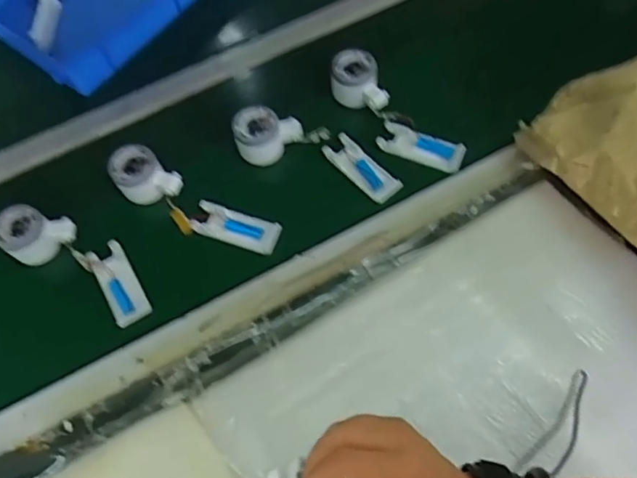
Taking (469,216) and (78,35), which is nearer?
(469,216)

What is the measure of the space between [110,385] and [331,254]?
28.4 centimetres

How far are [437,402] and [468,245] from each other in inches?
7.42

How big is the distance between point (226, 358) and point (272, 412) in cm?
7.8

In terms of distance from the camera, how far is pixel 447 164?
676 millimetres

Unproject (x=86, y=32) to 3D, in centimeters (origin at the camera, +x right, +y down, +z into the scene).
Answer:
(-35.8, -31.8, 81.7)

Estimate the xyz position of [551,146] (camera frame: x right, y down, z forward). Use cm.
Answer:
(25.8, -10.3, 60.1)

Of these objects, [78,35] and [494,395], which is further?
[78,35]

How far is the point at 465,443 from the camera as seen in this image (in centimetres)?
54.8

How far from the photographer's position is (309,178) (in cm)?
72.1

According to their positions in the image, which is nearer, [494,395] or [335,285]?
[494,395]

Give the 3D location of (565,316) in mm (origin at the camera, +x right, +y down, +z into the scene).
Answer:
(272, 85, 597)

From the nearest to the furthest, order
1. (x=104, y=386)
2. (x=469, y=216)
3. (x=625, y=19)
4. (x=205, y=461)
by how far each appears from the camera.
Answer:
(x=205, y=461) → (x=104, y=386) → (x=469, y=216) → (x=625, y=19)

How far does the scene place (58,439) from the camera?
1.815 ft

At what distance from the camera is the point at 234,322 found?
606 mm

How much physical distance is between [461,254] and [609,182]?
0.562 feet

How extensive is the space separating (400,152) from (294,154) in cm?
14.1

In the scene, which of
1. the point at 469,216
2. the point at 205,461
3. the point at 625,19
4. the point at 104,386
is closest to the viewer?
the point at 205,461

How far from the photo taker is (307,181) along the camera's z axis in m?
0.725

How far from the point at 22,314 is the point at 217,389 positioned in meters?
0.383

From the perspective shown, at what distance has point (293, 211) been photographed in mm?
751

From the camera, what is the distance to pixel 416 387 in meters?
0.576

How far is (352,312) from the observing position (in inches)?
23.99
